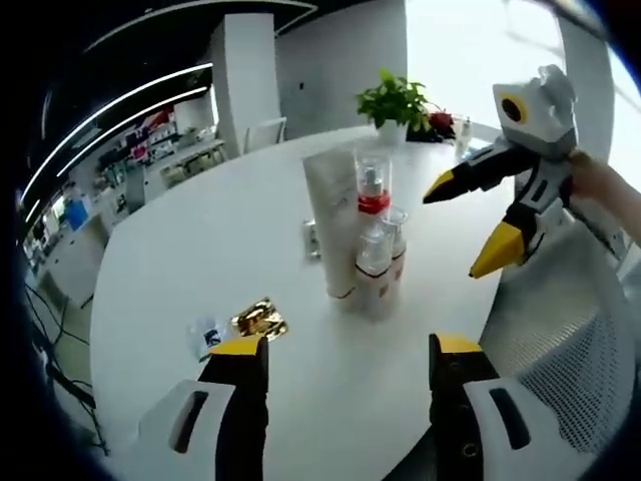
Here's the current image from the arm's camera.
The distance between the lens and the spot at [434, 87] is 63.4in.
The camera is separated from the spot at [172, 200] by 24.3in.
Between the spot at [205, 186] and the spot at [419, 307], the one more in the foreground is the spot at [419, 307].
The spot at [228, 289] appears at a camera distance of 11.3in.
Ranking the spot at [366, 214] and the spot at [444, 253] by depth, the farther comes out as the spot at [444, 253].
